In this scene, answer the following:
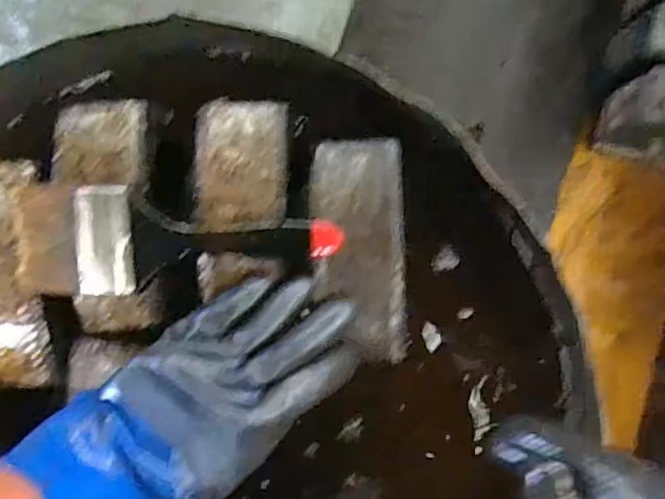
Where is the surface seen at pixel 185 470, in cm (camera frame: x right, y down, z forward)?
(-9.1, 13.7, 38.2)

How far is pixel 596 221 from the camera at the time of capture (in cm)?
82.0

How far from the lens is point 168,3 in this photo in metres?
0.787

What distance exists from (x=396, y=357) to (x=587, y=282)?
1.629 feet

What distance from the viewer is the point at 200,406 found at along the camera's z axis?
1.245ft

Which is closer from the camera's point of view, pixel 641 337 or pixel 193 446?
pixel 193 446

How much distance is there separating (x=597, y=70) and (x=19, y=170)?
0.711 meters

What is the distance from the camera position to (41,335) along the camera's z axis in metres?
0.437

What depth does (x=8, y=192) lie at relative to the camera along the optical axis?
42.2 cm

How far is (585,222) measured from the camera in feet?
2.673

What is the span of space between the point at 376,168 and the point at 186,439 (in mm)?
211

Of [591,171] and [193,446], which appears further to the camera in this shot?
[591,171]

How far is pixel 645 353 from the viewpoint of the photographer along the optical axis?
2.763 ft

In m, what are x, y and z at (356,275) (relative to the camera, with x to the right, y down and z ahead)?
(0.016, 0.018, 0.406)

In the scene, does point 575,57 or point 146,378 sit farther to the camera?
point 575,57

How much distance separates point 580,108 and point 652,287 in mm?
272

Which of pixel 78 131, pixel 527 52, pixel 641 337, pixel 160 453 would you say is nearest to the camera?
pixel 160 453

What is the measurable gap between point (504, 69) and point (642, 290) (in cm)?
36.6

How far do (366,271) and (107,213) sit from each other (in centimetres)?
16.8

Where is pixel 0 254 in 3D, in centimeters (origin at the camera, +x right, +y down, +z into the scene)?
(-22.4, 0.4, 42.2)

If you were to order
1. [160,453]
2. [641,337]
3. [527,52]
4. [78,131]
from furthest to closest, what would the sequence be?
1. [641,337]
2. [527,52]
3. [78,131]
4. [160,453]

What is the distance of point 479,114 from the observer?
2.580 feet

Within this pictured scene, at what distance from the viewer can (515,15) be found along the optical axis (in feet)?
2.508
